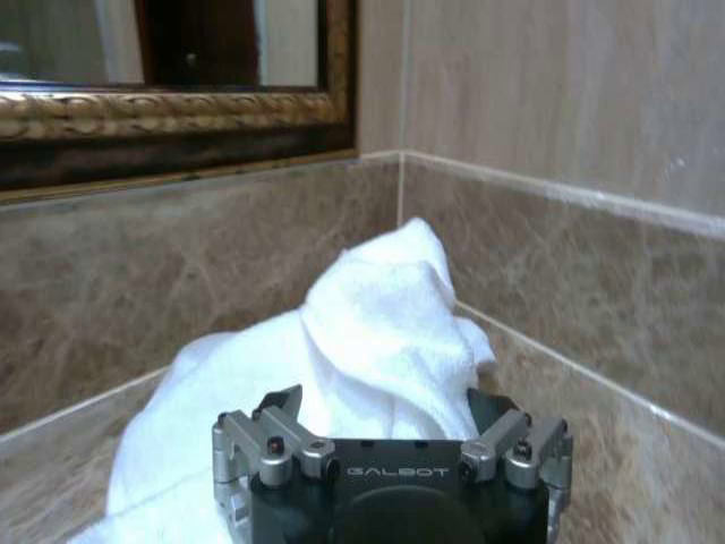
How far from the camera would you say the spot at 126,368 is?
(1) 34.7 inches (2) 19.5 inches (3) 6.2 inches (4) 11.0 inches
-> (4) 11.0 inches
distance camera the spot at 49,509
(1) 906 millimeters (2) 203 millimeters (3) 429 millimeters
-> (2) 203 millimeters
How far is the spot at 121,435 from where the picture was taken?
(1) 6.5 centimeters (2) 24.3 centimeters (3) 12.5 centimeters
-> (2) 24.3 centimeters
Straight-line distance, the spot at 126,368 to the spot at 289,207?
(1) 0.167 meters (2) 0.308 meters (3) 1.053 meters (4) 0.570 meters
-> (1) 0.167 meters
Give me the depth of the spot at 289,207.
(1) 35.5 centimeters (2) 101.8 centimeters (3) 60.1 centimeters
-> (1) 35.5 centimeters
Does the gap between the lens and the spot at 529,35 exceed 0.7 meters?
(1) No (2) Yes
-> (1) No
